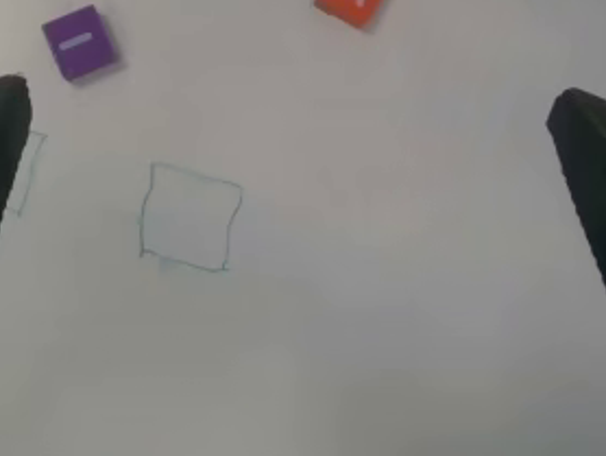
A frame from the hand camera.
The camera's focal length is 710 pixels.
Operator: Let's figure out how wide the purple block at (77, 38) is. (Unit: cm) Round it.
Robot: 3 cm
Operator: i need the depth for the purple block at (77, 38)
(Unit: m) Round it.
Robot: 0.37 m
